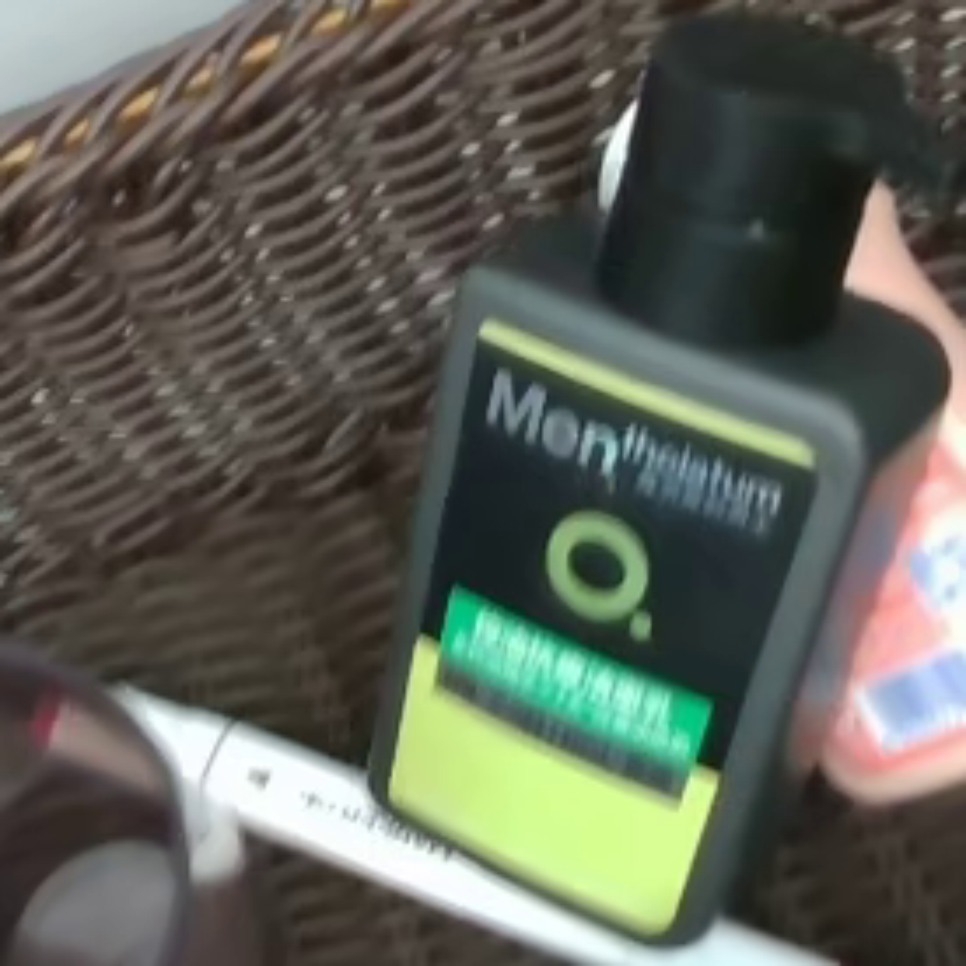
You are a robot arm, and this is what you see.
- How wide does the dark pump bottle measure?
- 6.7 cm.
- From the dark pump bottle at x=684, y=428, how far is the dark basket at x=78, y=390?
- 12.4 cm.
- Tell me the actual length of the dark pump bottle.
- 13.6 cm.
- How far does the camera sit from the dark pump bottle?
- 28.8 cm.
